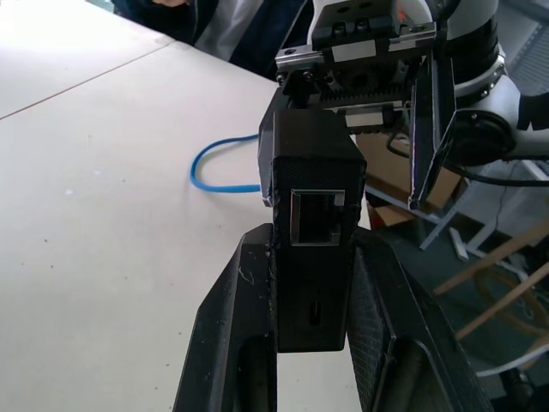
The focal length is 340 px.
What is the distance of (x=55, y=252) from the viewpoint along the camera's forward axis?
8.94 inches

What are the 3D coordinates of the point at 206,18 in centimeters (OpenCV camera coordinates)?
(-16.2, -44.7, 79.3)

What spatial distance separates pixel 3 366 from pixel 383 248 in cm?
19.9

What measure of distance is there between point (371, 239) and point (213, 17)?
86.7cm

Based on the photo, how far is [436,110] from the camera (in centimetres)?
12.2

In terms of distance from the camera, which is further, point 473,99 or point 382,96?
point 473,99

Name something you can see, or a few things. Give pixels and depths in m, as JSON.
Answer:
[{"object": "box", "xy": [313, 172], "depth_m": 0.077}]

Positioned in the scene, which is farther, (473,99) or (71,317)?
(473,99)

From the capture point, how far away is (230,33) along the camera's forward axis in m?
0.800

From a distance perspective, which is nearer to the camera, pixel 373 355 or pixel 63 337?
pixel 373 355

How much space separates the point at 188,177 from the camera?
1.140ft

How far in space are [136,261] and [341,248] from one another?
20.4 cm

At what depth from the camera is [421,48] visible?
0.466 feet

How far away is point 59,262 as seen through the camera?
22.3cm

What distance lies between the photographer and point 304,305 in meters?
0.086

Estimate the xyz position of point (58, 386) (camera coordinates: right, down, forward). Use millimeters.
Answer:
(-111, 93, 171)

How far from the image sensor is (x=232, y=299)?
6.5 centimetres

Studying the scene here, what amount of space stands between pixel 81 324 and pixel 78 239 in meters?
0.069
